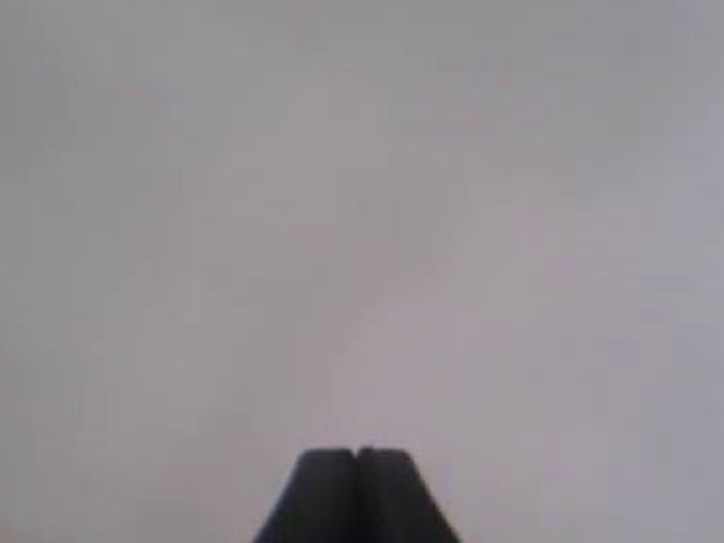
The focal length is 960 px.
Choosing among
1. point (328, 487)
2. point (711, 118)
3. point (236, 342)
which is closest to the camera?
point (328, 487)

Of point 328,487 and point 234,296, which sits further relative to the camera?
point 234,296

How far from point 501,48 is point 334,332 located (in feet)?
0.622

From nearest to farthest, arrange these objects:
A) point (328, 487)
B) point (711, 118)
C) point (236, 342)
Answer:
point (328, 487) < point (711, 118) < point (236, 342)

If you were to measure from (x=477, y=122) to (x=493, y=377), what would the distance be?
158 mm

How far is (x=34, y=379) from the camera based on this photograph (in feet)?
1.949

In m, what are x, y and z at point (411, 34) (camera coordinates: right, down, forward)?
(0.025, -0.121, 0.490)

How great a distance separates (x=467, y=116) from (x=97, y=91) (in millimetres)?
197

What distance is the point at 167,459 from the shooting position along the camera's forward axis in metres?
0.615

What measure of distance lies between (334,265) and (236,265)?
5.7cm

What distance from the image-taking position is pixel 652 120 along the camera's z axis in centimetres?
50.4

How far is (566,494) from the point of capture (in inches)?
24.20

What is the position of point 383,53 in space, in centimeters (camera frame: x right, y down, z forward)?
(1.1, -11.2, 49.5)

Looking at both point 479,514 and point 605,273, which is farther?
point 479,514

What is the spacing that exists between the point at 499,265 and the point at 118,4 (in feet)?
0.809

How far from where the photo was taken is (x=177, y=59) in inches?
19.73

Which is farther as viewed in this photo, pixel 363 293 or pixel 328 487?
pixel 363 293

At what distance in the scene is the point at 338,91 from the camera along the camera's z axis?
504 millimetres

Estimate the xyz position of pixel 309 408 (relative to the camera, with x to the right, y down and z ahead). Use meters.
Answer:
(-0.033, 0.084, 0.592)

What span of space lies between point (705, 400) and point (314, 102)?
291 mm

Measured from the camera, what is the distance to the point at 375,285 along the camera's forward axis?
1.818 ft

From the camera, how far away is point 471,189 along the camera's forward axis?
525 millimetres

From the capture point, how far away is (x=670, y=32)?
484 mm
